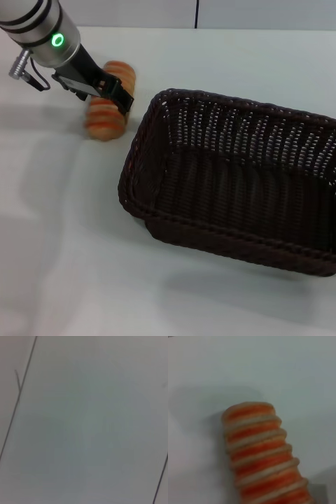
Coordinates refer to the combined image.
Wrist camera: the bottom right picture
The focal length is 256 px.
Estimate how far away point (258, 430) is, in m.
0.24
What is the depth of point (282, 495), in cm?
21.5
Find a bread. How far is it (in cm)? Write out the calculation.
Position in the image: (264, 458)
Endpoints: (231, 468), (292, 448)
Size in the image = sqrt((292 - 231)**2 + (468 - 448)**2) = 64 px
Actual size ~ 5.9 cm
Distance from the camera = focal length * actual size / size in the image = 256 * 5.9 / 64 = 23.6 cm
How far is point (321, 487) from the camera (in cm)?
25.7
